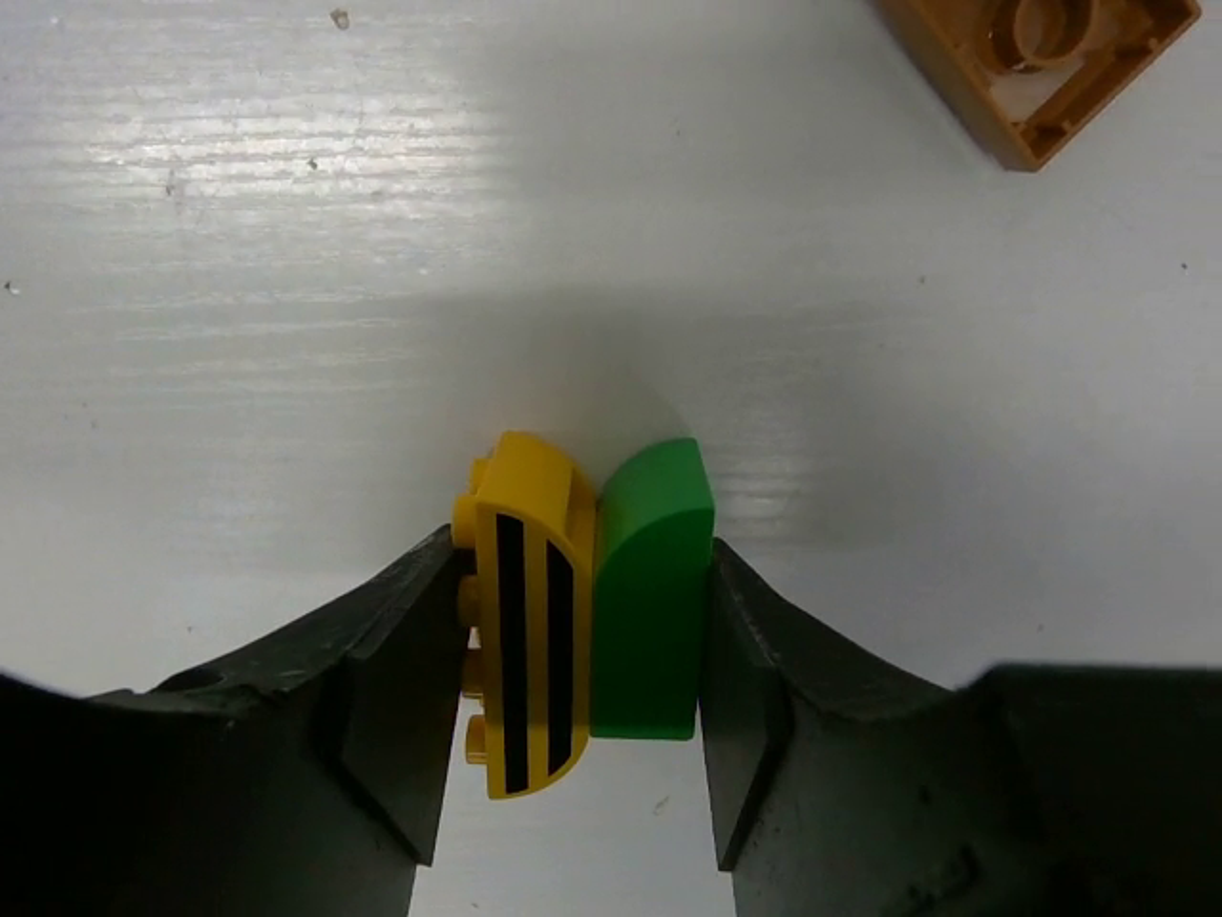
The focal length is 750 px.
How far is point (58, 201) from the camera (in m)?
0.126
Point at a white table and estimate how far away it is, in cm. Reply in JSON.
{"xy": [287, 230], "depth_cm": 13.0}
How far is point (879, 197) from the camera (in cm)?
13.3
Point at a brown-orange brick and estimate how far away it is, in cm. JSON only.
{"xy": [1041, 58], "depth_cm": 11.8}
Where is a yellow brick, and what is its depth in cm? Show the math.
Location: (520, 631)
Edges: (524, 434), (524, 793)
Size in pixels = 793 − 434 = 359 px
Real size ≈ 6.7 cm
Depth = focal length × real size ÷ size in pixels = 750 × 6.7 ÷ 359 = 14.0 cm
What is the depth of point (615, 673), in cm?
13.1
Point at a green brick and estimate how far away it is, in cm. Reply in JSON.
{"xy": [646, 593], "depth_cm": 12.5}
